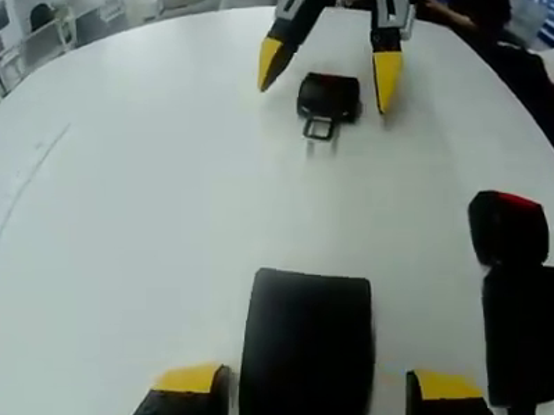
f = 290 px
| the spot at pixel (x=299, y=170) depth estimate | 0.205m |
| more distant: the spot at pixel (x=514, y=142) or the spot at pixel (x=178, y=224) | the spot at pixel (x=514, y=142) |
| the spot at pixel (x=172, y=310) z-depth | 0.145m |
